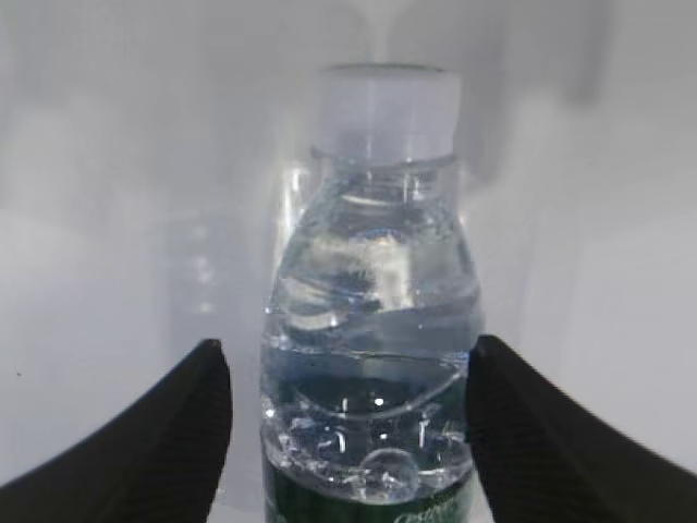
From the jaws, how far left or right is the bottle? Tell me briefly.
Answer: Close to 0.5 centimeters to the right.
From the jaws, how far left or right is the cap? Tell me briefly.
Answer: Close to 1.2 centimeters to the right.
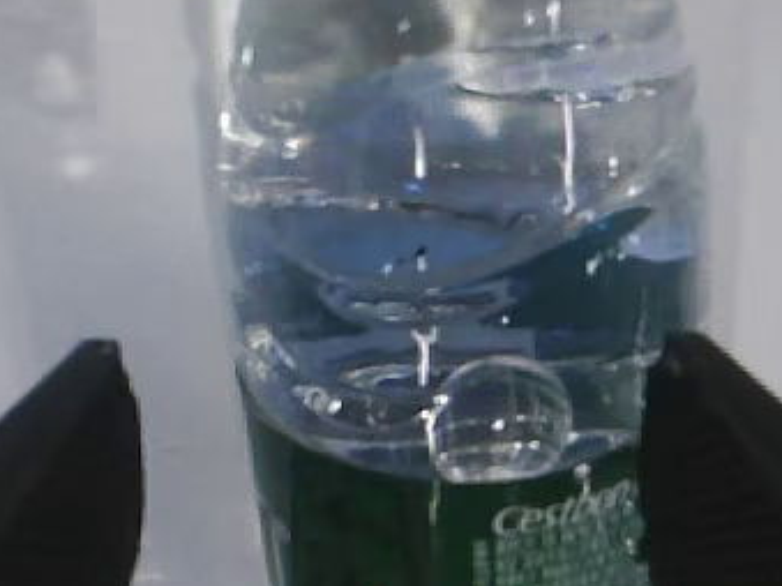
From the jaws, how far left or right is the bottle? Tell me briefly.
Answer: Close to 0.5 centimeters to the right.
